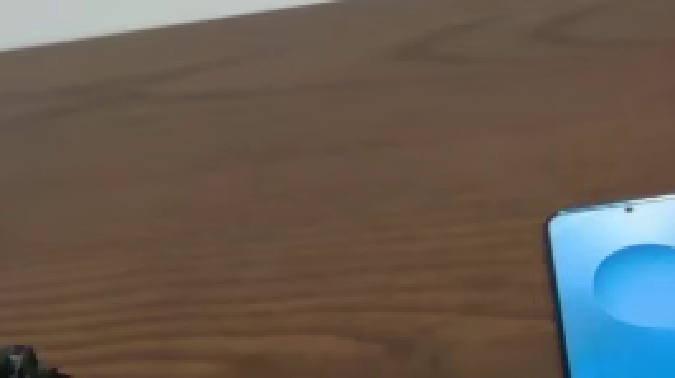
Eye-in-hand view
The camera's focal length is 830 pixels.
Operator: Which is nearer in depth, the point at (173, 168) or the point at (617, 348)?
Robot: the point at (617, 348)
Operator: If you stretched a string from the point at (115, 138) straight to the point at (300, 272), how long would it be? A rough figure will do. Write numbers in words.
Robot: nineteen centimetres
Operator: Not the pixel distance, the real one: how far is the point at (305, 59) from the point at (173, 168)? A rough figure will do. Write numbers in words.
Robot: twelve centimetres
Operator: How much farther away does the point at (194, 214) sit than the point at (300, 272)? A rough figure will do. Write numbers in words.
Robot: six centimetres
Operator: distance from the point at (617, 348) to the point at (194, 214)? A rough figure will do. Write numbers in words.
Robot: twenty-three centimetres
